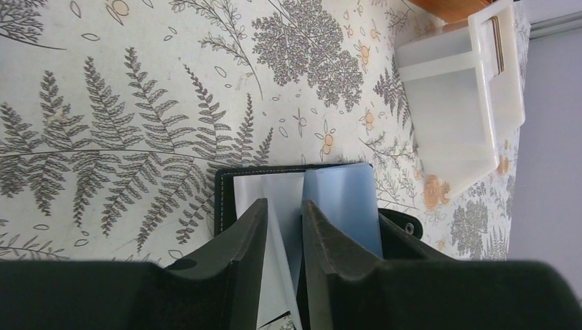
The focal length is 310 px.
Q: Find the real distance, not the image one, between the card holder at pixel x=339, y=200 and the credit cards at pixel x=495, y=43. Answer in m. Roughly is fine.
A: About 0.22 metres.
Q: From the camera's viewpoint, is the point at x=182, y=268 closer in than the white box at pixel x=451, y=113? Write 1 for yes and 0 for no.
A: 1
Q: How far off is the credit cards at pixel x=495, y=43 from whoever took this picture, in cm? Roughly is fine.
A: About 29 centimetres.
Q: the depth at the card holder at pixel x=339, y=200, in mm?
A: About 227 millimetres.
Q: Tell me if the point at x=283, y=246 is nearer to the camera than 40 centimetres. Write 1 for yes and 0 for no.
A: 1
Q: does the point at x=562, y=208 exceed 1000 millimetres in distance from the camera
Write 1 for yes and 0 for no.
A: 0
